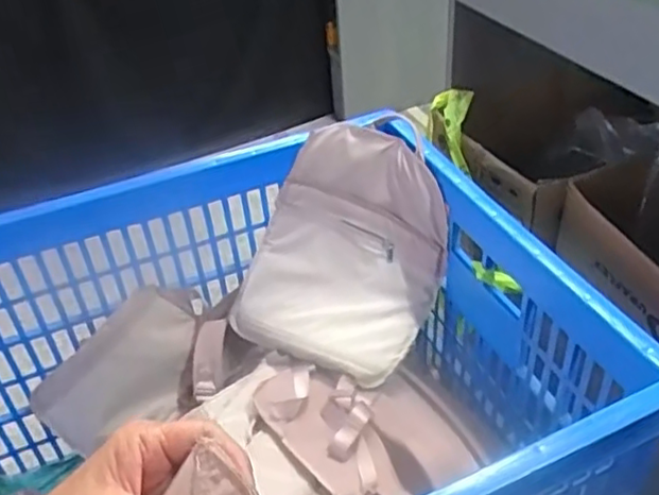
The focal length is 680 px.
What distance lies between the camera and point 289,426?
0.926m

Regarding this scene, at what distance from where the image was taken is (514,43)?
114.0 cm

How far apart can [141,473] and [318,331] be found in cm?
72.0

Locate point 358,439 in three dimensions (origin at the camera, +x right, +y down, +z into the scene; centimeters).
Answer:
(3.7, 24.9, 88.2)

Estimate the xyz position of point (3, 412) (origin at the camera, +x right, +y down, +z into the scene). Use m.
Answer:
(-0.517, 0.262, 1.094)

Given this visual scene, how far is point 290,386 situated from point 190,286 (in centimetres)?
25.7

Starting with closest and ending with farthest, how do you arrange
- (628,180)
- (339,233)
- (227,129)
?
(628,180)
(339,233)
(227,129)

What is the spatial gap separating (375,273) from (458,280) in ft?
0.430

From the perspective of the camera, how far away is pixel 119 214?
993 mm

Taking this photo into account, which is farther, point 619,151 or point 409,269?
point 619,151

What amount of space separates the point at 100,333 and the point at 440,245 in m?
0.544

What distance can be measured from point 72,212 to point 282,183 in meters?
0.310

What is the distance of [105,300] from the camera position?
1.078m

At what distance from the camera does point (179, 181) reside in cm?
100.7

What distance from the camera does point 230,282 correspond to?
1.115m

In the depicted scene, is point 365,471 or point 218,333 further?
point 218,333

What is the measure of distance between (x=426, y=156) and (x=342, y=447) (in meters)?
0.416

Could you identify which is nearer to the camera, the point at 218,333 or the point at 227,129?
the point at 218,333

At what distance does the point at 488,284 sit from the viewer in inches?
35.52

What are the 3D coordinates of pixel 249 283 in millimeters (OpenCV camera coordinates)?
(-128, 57, 1097)

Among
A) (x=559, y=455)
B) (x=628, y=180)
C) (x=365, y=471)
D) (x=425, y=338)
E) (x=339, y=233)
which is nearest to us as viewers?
(x=559, y=455)

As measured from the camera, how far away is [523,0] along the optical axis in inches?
41.61

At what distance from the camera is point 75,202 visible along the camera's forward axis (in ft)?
3.145
